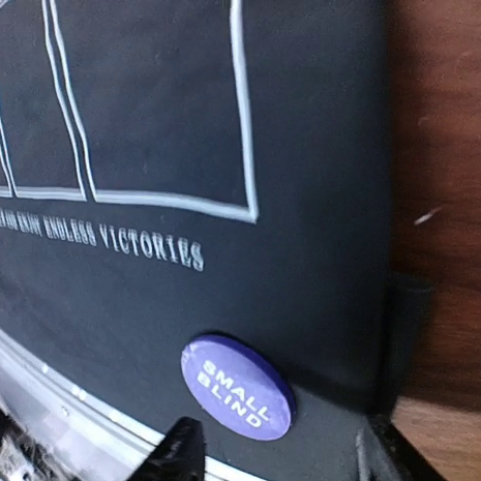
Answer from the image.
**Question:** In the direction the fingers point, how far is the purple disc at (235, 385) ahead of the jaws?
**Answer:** Something like 2.3 cm.

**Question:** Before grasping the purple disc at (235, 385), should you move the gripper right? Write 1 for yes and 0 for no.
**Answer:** 0

